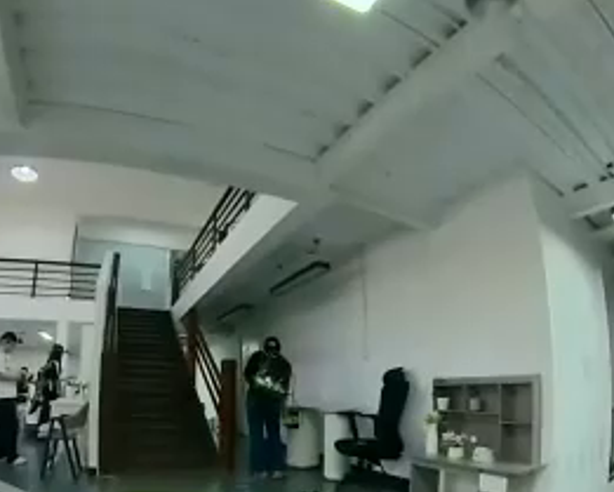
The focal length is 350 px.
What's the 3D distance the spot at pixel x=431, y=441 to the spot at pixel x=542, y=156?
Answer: 231.7 cm
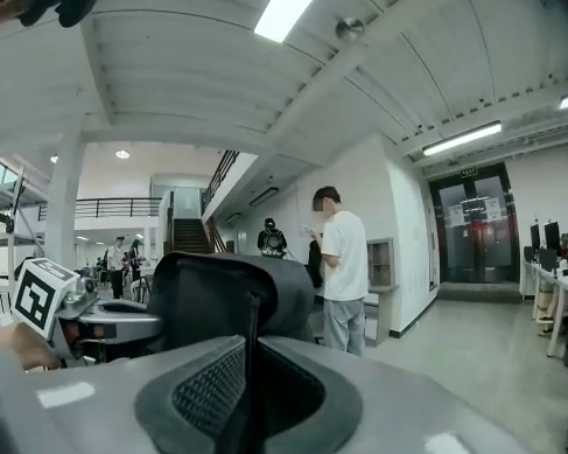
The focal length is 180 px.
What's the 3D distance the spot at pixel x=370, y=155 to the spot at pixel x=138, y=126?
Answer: 301.2 cm
